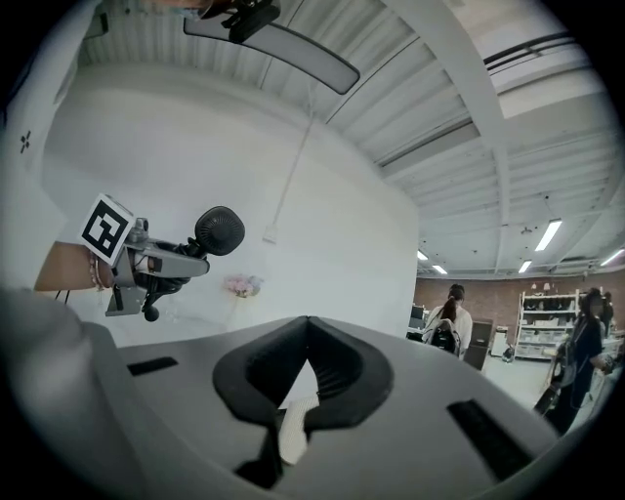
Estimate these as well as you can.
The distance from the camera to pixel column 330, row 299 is 1.03 meters.
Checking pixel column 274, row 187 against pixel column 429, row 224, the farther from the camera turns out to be pixel column 429, row 224.
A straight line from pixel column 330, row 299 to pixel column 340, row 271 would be 0.22 meters long.
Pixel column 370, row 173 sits 1.43 meters from the camera.
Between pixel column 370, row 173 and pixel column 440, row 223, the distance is 1.92 meters.
